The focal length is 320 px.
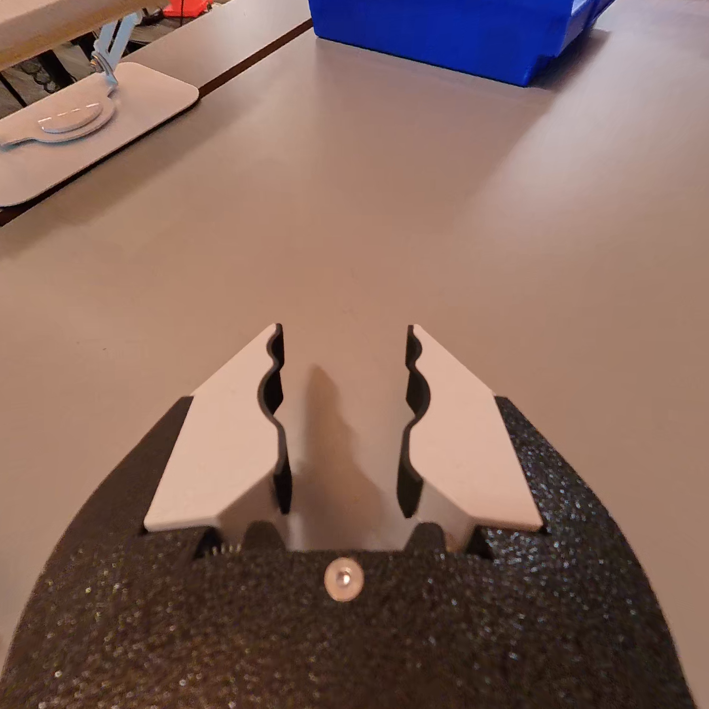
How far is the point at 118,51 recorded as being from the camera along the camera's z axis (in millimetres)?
315

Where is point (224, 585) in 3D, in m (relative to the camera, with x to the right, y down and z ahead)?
(-0.020, 0.036, 0.048)

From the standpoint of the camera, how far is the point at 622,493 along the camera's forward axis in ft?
0.471

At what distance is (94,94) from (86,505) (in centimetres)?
48.0

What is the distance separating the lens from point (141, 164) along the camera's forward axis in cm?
29.1

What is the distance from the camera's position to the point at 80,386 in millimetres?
185

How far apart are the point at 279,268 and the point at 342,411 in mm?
114

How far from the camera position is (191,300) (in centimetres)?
21.2

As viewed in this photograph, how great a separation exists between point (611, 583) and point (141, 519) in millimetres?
85

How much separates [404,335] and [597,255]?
0.449ft

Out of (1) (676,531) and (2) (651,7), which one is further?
(2) (651,7)

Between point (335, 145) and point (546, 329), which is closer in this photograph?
point (546, 329)

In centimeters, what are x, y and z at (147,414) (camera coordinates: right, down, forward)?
(-11.6, 3.4, 17.5)

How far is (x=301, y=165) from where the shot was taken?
0.275 meters

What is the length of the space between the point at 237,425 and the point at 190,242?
0.688ft

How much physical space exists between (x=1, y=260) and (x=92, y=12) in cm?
19.0

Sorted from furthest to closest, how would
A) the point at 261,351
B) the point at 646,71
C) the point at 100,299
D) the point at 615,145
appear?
the point at 646,71
the point at 615,145
the point at 100,299
the point at 261,351

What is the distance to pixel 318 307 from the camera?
0.203 meters

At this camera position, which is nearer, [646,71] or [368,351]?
[368,351]

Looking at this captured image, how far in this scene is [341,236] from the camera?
232 mm

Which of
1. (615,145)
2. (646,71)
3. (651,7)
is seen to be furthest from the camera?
(651,7)

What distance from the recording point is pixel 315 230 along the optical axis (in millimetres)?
237

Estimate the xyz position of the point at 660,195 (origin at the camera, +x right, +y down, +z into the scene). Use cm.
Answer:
(21.3, -11.1, 23.0)
